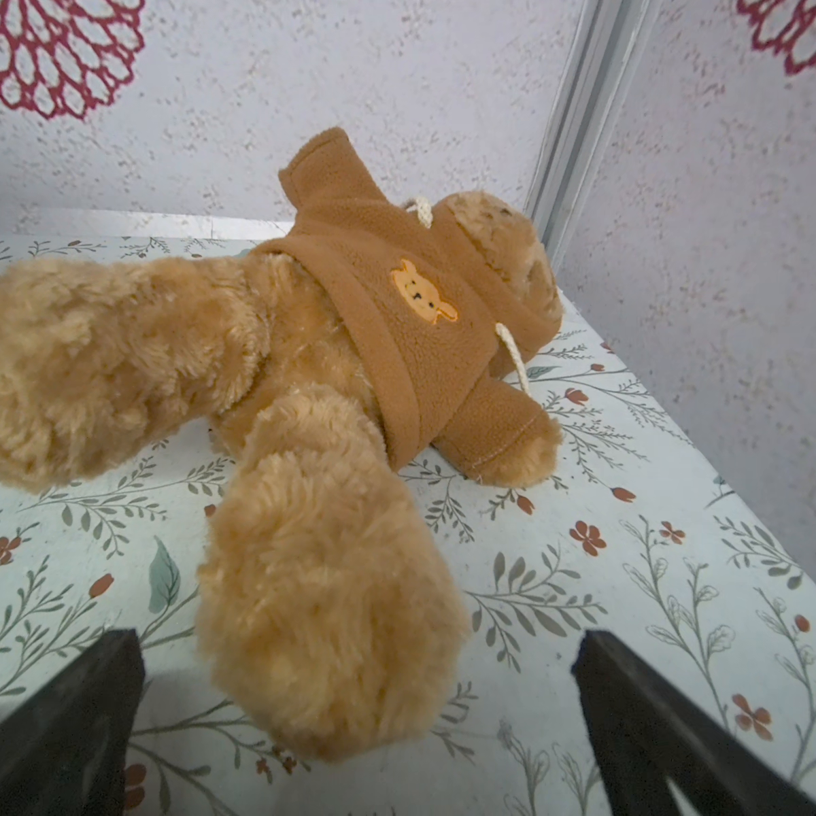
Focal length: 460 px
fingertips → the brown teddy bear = 0.123 m
